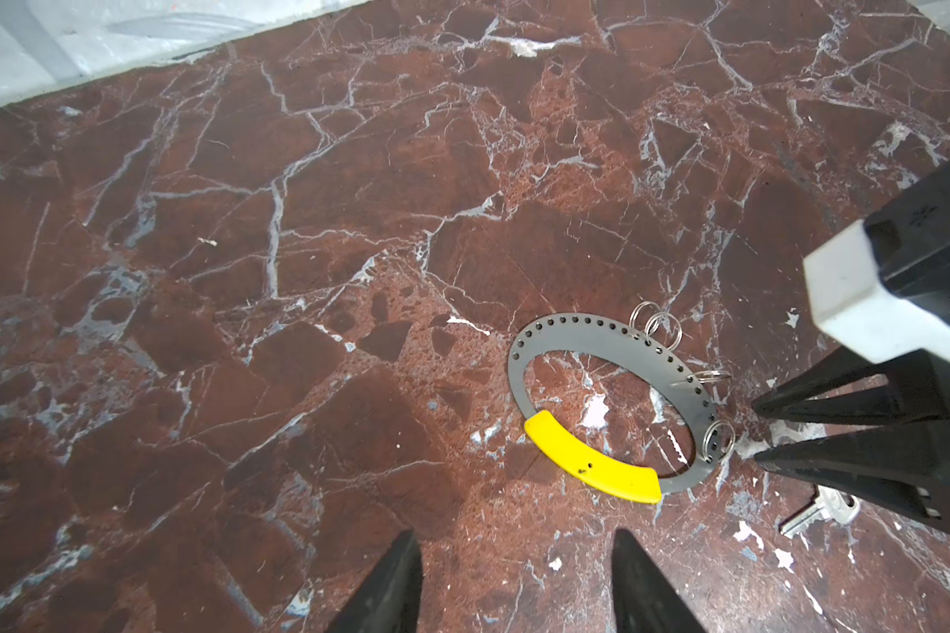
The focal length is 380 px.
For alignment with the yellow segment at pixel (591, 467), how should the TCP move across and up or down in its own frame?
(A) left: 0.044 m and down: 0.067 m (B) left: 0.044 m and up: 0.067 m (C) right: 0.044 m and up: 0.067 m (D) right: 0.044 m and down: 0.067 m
(D)
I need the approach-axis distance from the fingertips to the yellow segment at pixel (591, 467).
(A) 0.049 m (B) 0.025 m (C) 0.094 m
(C)
